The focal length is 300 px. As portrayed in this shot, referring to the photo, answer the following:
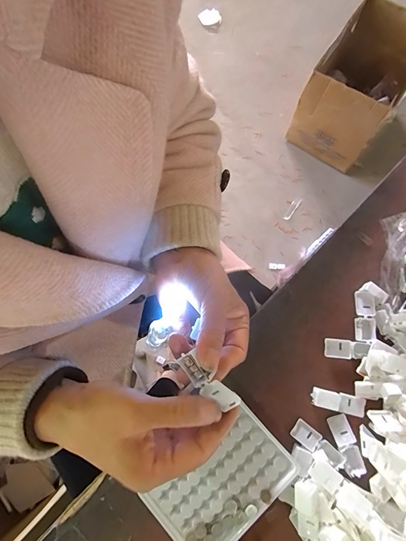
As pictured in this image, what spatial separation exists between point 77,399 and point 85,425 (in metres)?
0.020

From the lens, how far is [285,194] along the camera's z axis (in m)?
1.151

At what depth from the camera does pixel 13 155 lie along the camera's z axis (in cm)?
19.0

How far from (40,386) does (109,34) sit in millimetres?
250

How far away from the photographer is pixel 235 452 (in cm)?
29.8

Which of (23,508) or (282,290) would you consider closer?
(282,290)

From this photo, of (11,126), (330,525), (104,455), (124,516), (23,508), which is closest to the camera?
(11,126)

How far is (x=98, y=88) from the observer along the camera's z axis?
193mm

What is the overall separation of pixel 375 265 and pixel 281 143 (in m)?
0.971

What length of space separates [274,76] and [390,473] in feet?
4.721

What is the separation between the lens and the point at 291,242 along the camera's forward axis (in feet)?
3.664

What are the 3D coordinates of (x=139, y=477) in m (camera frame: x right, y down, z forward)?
(-0.043, 0.140, 0.206)

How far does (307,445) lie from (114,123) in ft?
1.128

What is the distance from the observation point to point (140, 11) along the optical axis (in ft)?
0.612

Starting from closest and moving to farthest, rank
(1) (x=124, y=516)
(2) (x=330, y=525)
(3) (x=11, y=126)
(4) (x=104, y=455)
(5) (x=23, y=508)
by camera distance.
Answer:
1. (3) (x=11, y=126)
2. (4) (x=104, y=455)
3. (2) (x=330, y=525)
4. (1) (x=124, y=516)
5. (5) (x=23, y=508)

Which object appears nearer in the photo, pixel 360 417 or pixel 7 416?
pixel 7 416

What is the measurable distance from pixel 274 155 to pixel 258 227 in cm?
30.2

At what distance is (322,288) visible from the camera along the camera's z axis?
1.140ft

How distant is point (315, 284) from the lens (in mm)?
348

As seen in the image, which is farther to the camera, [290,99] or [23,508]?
[290,99]

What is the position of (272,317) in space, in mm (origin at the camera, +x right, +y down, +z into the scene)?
(78, 53, 342)

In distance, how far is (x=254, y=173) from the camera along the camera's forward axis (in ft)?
3.891

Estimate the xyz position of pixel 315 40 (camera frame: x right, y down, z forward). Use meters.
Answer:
(0.488, -0.997, 1.320)
